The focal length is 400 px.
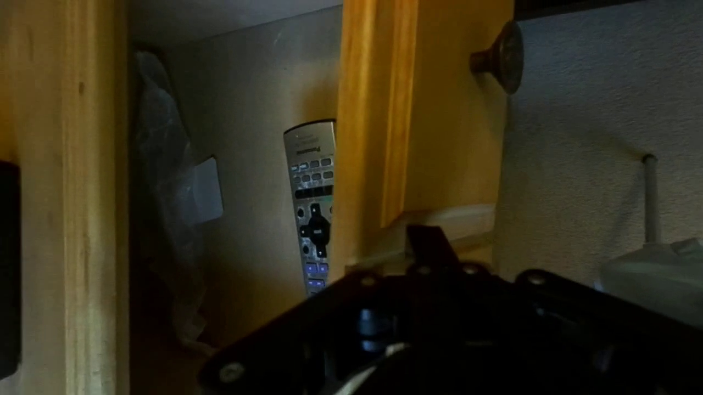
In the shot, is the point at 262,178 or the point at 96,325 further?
the point at 262,178

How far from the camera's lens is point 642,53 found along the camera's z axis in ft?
2.101

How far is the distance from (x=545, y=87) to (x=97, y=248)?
729mm

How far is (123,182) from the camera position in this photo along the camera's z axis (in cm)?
23.9

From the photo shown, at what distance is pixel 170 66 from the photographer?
0.439m

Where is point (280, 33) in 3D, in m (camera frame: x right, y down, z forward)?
(-0.063, -0.142, 0.342)

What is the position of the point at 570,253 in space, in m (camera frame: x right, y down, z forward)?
(0.382, 0.094, 0.715)

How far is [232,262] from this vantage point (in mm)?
397

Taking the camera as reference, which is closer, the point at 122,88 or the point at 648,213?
the point at 122,88

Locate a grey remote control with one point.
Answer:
(310, 203)

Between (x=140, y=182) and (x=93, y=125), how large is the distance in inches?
7.37

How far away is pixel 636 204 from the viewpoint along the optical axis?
65.3 centimetres

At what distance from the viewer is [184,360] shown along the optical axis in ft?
1.306

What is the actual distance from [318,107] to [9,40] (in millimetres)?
215

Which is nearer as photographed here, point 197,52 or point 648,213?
point 197,52

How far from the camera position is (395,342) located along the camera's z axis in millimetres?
126

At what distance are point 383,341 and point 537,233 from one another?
2.293 feet

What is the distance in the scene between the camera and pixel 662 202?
25.01 inches
